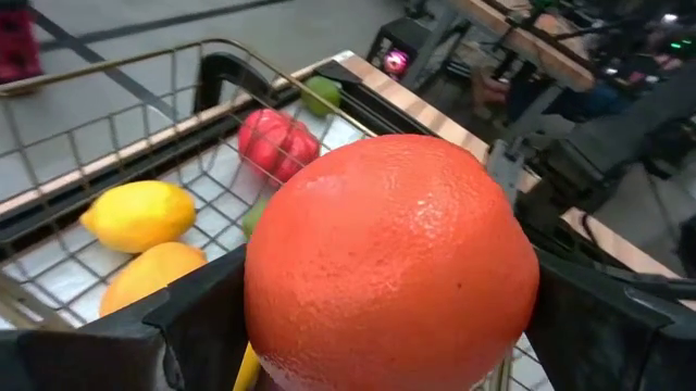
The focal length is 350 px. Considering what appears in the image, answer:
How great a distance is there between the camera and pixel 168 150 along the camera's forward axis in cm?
32.8

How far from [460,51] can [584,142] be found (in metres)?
2.534

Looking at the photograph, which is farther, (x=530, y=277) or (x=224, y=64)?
(x=224, y=64)

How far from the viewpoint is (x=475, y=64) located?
8.350ft

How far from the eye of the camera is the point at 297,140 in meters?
0.333

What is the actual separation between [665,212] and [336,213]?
11.881ft

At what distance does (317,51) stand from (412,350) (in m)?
2.638

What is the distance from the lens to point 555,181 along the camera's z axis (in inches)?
17.55

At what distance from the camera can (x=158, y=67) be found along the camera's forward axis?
5.564 feet

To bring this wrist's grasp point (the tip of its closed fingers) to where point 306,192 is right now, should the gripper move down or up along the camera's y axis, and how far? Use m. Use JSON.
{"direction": "up", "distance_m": 0.021}

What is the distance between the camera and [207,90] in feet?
1.424

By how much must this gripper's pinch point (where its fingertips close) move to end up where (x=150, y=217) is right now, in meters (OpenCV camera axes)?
(-0.148, -0.006, 0.130)

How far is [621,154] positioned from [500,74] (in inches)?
89.59

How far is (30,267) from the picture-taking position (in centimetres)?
23.4

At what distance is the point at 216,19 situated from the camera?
2215mm

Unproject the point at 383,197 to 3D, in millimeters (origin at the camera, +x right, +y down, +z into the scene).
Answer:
(7, 0, 75)

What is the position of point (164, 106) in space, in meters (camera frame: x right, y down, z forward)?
(-0.815, -0.404, 1.528)

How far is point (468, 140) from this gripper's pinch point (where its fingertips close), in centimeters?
54.7

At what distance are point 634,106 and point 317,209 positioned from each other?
0.467 m

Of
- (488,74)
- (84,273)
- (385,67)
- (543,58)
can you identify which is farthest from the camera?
(488,74)

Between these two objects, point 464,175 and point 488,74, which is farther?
point 488,74

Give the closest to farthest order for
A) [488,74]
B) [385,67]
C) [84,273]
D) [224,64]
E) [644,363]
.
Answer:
[644,363] < [84,273] < [224,64] < [385,67] < [488,74]

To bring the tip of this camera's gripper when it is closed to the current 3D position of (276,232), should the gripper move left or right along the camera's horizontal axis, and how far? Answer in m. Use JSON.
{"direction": "left", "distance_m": 0.027}

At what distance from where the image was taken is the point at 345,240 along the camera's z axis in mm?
73

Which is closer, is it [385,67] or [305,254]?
[305,254]

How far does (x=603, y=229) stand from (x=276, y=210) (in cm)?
68.4

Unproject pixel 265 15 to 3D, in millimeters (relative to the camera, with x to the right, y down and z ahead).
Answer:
(-616, -1323, 2520)
